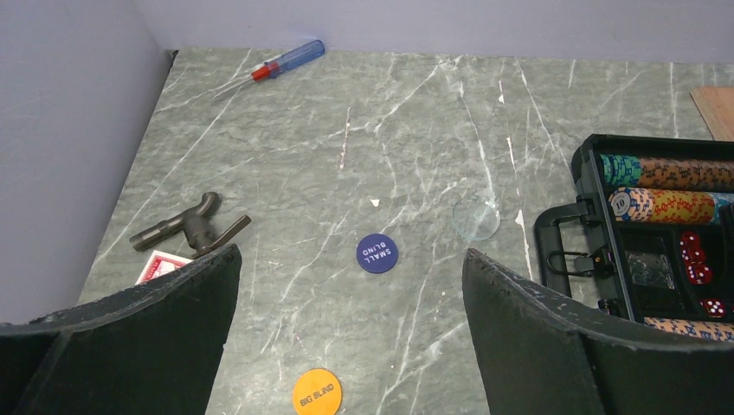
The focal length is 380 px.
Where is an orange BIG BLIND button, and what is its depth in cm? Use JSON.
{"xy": [317, 391], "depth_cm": 36.6}
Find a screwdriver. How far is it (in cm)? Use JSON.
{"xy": [304, 54], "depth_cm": 57.0}
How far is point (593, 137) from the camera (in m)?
0.45
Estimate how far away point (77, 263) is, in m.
0.43
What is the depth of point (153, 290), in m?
0.10
